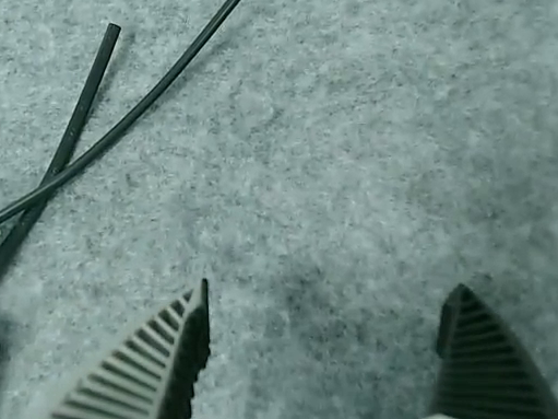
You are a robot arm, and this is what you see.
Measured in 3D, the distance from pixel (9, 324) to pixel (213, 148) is 8.7 cm.
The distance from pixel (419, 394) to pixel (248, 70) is 11.8 cm.
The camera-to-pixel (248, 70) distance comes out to 17.5 cm.
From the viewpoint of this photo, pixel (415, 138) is 16.1 cm away.
